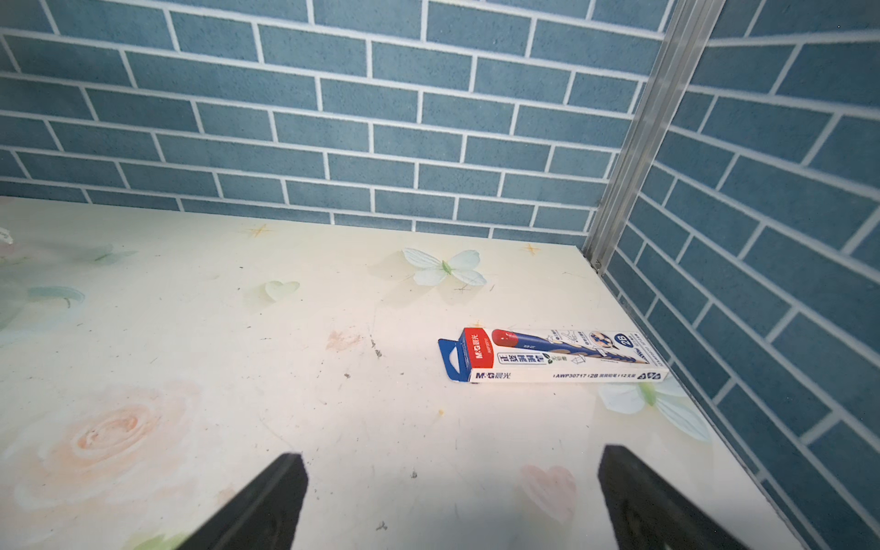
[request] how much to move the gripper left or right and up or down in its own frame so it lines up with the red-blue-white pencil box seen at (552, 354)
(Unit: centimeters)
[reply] right by 9.6, down by 8.9
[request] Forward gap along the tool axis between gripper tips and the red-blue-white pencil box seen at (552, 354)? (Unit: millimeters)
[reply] 163
